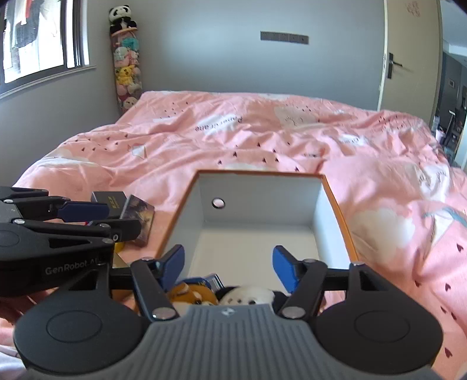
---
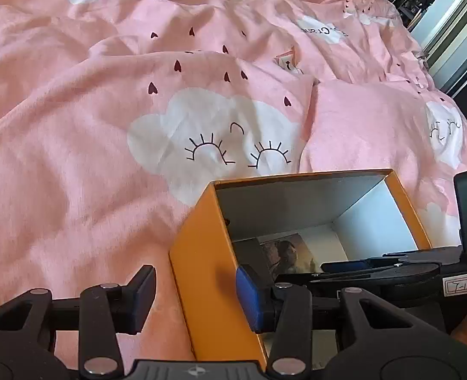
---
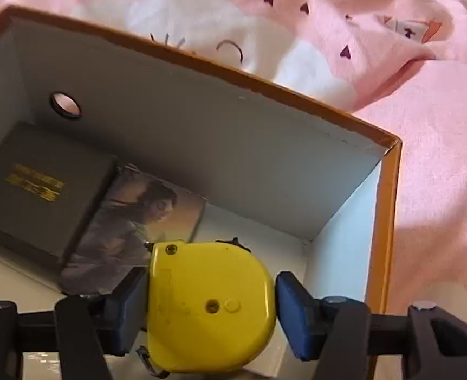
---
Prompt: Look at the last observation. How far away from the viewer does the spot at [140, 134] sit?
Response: ~21.4 centimetres

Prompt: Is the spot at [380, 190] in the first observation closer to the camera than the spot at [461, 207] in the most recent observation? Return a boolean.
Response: false

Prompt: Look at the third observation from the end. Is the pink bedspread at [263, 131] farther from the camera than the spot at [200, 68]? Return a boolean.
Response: false

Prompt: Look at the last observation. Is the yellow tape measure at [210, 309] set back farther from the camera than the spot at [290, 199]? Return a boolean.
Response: false

